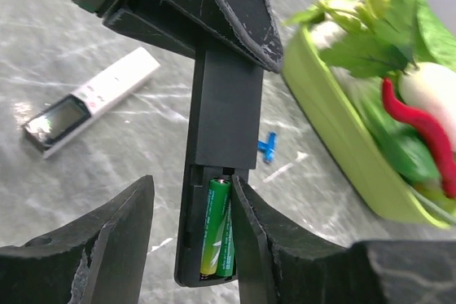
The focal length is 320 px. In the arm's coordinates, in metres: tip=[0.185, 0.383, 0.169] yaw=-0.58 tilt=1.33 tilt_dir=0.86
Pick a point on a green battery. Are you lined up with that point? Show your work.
Green battery: at (220, 186)
Going straight down, the gripper lands at: (189, 183)
Error right in the picture ~ 0.007 m
Error up in the picture ~ -0.004 m
Picture right, in the arm's axes = (cos(yaw), sin(yaw)) = (cos(-0.58), sin(-0.58)) = (0.836, -0.548)
Picture up, in the arm's axes = (-sin(yaw), cos(yaw)) = (0.548, 0.836)
Move = error right * picture right + error up * picture up = 0.007 * (0.836, -0.548) + (-0.004) * (0.548, 0.836) = (0.004, -0.007) m
New position = tip + move = (0.185, 0.383) + (0.004, -0.007) = (0.189, 0.376) m
Distance to move = sqrt(0.004**2 + (-0.007)**2) = 0.008 m
Lined up (within 0.02 m)? 0.008 < 0.02, so yes
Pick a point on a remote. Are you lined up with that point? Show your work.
Remote: at (53, 127)
Going straight down, the gripper lands at: (189, 183)
Error right in the picture ~ -0.063 m
Error up in the picture ~ 0.078 m
Picture right, in the arm's axes = (cos(yaw), sin(yaw)) = (cos(-0.58), sin(-0.58)) = (0.836, -0.548)
Picture up, in the arm's axes = (-sin(yaw), cos(yaw)) = (0.548, 0.836)
Move = error right * picture right + error up * picture up = -0.063 * (0.836, -0.548) + 0.078 * (0.548, 0.836) = (-0.010, 0.100) m
New position = tip + move = (0.185, 0.383) + (-0.010, 0.100) = (0.175, 0.483) m
Distance to move = sqrt((-0.010)**2 + 0.100**2) = 0.100 m
Lined up (within 0.02 m)? 0.100 >= 0.02, so no
